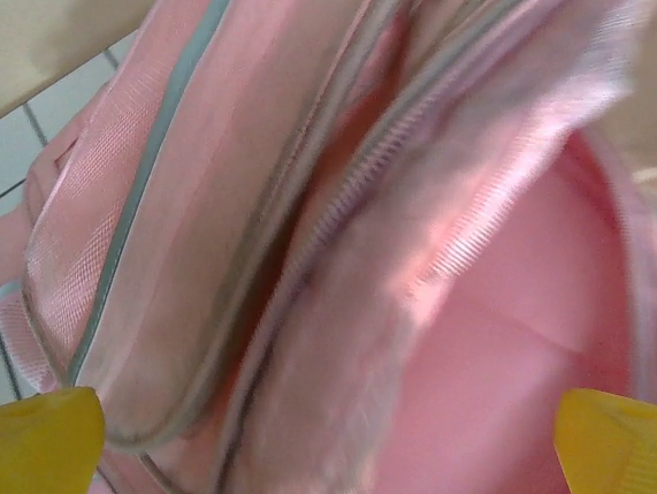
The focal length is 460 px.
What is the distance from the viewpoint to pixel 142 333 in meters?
0.147

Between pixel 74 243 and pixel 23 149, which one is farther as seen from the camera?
pixel 23 149

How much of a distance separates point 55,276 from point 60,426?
0.398 feet

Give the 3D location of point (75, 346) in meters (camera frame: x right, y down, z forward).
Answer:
(-0.095, 0.037, 0.168)

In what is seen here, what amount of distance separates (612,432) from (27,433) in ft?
0.319

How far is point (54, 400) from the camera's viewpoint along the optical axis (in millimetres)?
82

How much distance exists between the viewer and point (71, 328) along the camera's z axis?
0.560 ft

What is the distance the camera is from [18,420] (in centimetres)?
7.5

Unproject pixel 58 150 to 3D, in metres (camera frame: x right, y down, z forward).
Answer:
(-0.209, -0.075, 0.346)

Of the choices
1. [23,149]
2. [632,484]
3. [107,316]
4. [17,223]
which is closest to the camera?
[632,484]

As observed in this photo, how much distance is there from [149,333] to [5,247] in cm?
24.9

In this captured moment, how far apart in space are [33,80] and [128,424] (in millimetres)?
458

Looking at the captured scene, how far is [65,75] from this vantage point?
1.560 ft

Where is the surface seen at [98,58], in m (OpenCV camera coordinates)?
(-0.243, -0.199, 0.471)

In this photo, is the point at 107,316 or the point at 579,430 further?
the point at 107,316

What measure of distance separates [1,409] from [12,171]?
43.7 cm

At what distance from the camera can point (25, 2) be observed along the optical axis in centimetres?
41.3

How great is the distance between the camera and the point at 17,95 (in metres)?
0.464

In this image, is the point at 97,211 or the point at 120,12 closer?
the point at 97,211

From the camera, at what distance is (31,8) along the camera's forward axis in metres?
0.418

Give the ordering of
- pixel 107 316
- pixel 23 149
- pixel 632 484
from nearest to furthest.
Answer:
1. pixel 632 484
2. pixel 107 316
3. pixel 23 149

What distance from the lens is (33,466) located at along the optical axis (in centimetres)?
7.3

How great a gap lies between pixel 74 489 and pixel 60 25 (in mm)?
495
